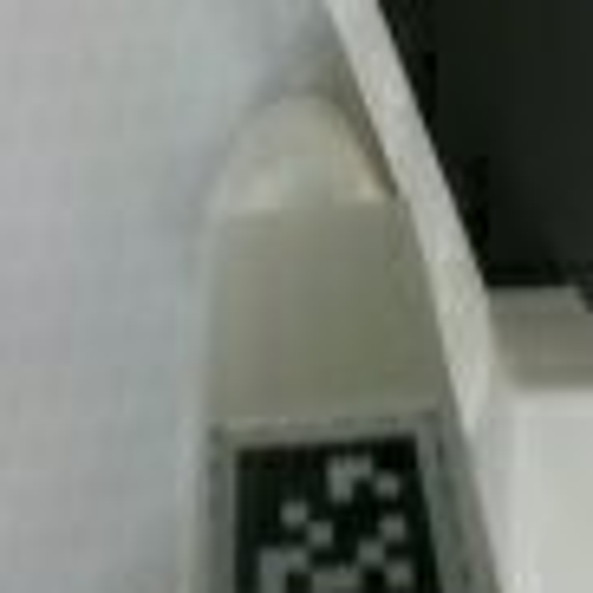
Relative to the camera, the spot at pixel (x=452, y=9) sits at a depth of 7.7 inches.
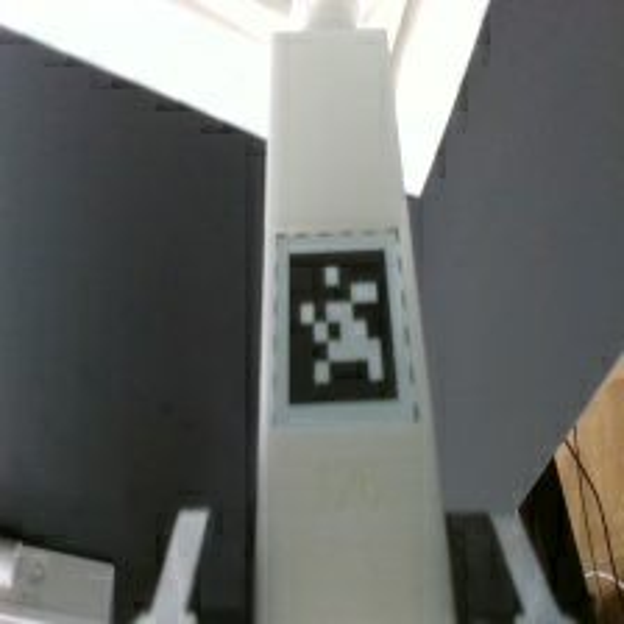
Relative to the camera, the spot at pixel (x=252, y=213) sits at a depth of 8.5 inches.
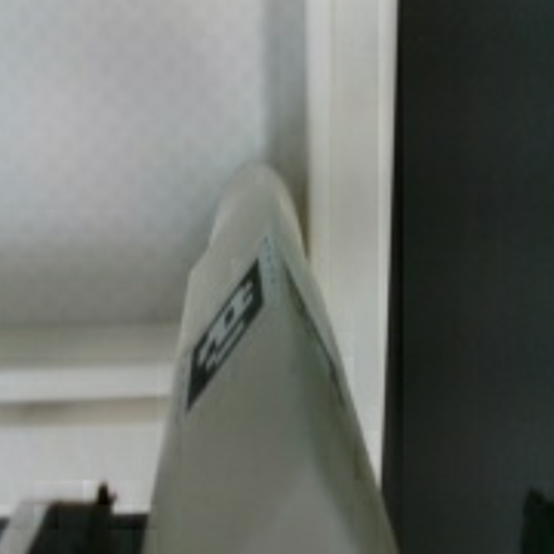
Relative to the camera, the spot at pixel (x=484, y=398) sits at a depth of 8.1 inches.
